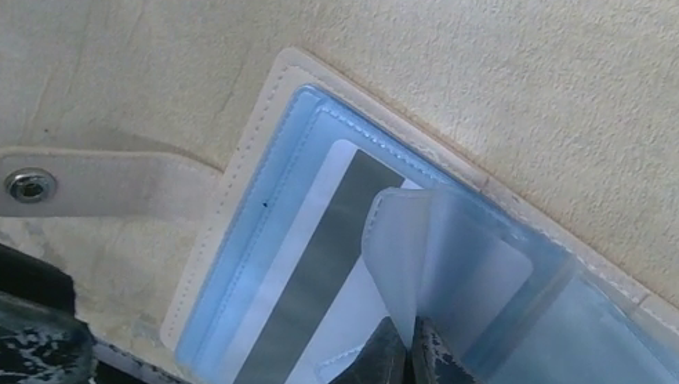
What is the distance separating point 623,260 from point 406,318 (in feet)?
0.173

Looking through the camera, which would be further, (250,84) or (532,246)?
(250,84)

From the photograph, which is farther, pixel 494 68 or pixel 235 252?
pixel 235 252

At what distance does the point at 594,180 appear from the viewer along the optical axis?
0.412ft

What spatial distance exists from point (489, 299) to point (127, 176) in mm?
99

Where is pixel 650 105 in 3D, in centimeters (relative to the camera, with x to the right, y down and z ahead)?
(6.4, -1.8, 11.7)

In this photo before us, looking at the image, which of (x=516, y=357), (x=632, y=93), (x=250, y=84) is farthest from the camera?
(x=250, y=84)

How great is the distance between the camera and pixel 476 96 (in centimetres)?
13.3

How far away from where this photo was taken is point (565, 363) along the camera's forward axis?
0.134 meters

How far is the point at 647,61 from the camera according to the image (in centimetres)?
11.6

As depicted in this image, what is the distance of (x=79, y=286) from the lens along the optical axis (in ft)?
0.678

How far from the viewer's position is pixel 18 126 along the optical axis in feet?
0.653

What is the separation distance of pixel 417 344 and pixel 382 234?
1.42 inches

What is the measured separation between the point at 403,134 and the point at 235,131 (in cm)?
4.8

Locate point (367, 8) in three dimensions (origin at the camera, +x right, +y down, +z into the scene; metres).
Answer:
(0.007, -0.041, 0.140)

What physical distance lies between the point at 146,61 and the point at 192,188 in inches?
1.40

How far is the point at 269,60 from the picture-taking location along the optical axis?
154 millimetres

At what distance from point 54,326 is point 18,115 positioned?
0.095 m

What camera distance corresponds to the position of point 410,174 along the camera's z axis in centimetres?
13.9

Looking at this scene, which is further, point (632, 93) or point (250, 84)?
point (250, 84)

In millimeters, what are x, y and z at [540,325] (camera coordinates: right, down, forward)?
(47, 31, 135)

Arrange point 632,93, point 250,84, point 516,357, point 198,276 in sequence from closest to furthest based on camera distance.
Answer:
point 632,93, point 516,357, point 250,84, point 198,276

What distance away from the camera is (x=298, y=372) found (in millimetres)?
166
